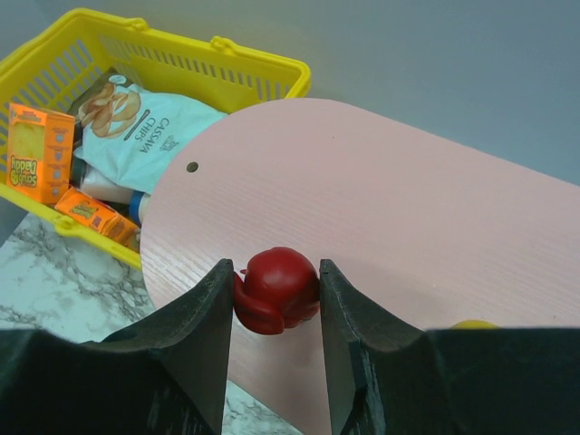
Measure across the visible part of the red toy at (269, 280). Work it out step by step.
True size ≈ 3.2 cm
Edges: (257, 255), (293, 326)
Size in pixels = √((293 − 257)² + (326 − 255)²) = 80 px
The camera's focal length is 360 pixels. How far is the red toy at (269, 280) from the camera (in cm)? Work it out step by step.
Distance = focal length × true size / size in pixels = 360 × 3.2 / 80 = 14.4 cm
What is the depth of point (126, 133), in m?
0.55
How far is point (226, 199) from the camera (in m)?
0.22
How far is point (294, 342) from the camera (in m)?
0.18
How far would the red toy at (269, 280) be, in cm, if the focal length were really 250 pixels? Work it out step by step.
Distance = focal length × true size / size in pixels = 250 × 3.2 / 80 = 10.0 cm
